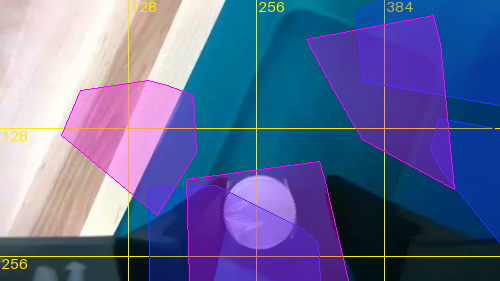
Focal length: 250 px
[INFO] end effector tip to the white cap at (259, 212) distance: 22 millimetres
